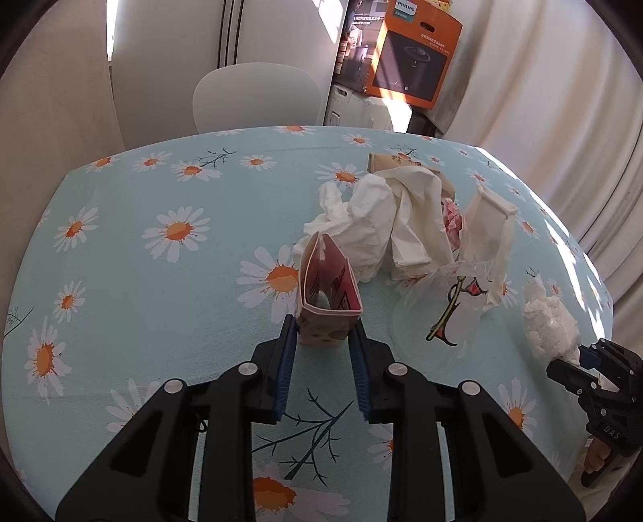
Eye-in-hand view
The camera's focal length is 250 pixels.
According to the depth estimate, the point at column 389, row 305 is 16.7cm from the camera.
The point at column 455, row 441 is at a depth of 5.3cm.
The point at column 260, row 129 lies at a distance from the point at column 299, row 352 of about 33.0cm.
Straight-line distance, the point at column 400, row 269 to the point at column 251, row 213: 12.9cm.
